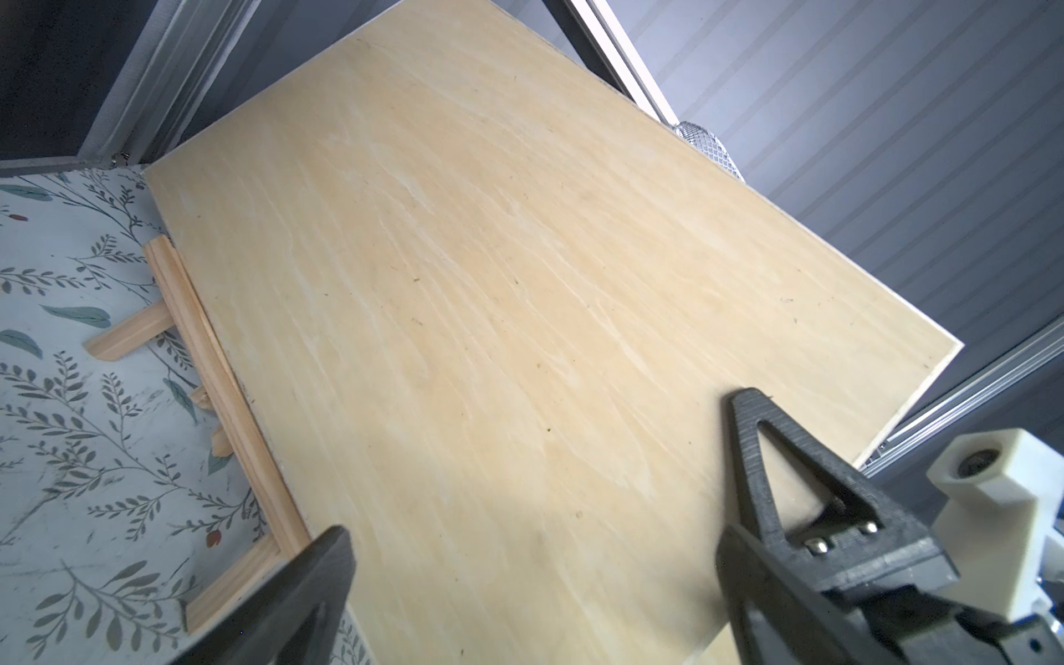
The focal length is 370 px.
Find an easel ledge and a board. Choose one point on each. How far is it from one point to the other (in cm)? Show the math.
Easel ledge: at (224, 375), depth ≈ 21.9 cm
Board: at (489, 286), depth ≈ 21.1 cm
Offset in the image plane ≈ 16.4 cm
Depth offset = 21.9 - 21.1 = 0.8 cm
Distance = √(offset in the image plane² + depth offset²) = √(16.4² + 0.8²) = 16.4 cm
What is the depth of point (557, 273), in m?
0.21
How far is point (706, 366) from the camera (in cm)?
18.2
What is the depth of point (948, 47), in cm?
47.2
